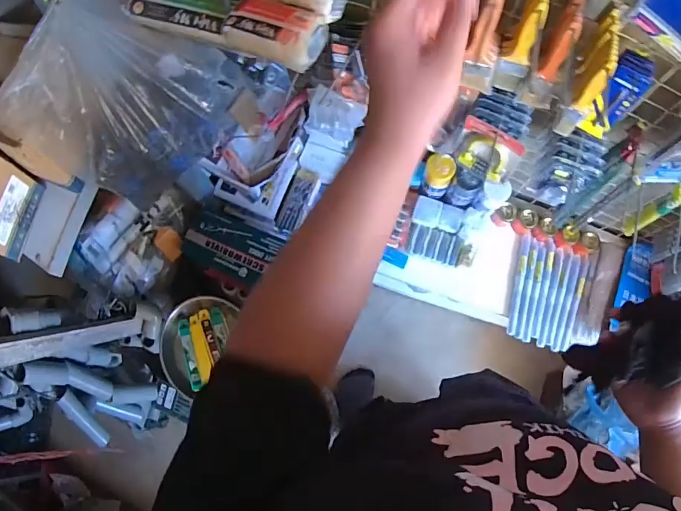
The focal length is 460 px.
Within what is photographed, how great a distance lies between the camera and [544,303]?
3.665 feet

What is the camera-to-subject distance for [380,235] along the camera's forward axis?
1.216 feet

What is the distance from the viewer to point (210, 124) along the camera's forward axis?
0.71 m

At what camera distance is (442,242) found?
3.733 ft

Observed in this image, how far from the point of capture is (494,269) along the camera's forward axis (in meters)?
1.13

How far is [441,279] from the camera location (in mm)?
1191

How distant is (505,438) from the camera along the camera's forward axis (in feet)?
1.16

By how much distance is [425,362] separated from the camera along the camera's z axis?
152.9 centimetres

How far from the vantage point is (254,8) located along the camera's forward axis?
45.8 cm
